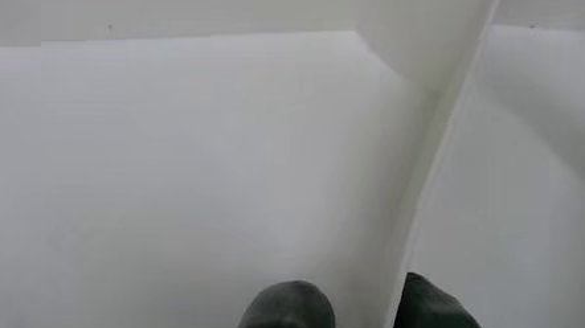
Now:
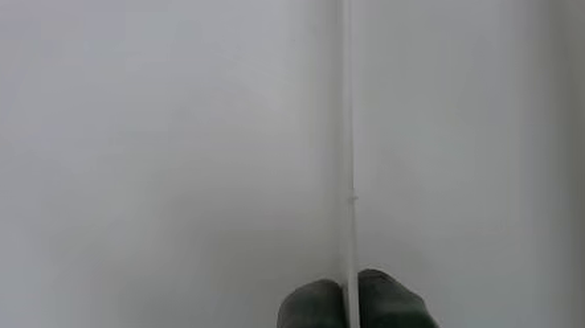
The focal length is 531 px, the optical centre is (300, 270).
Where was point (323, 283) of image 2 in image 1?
on the gripper
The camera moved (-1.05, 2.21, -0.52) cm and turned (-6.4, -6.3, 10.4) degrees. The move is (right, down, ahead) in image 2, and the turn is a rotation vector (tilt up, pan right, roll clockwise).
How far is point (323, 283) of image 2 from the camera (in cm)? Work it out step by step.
In image 1: it moves with the camera, so can't triangulate
Depth by eye ≈ 10.4 cm
